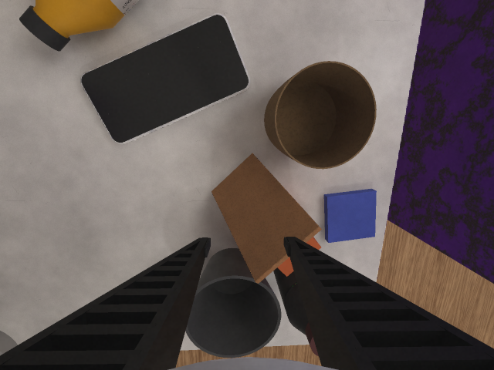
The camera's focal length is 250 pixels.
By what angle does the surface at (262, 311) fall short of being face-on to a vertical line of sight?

79°

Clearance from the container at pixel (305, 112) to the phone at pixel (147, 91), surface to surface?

0.024m

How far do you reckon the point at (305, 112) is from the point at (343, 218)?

0.129m

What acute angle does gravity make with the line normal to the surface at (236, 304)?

79°

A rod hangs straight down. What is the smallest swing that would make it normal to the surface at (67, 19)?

55°

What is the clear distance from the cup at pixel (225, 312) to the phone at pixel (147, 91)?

0.150m

